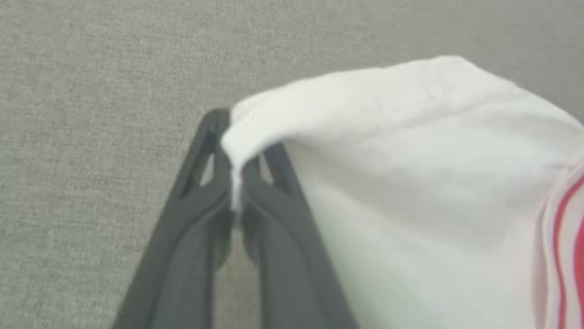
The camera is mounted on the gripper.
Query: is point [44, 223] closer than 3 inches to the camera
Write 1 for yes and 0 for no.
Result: 0
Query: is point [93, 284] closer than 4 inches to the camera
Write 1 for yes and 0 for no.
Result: 0
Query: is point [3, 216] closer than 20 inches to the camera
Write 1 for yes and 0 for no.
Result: 1
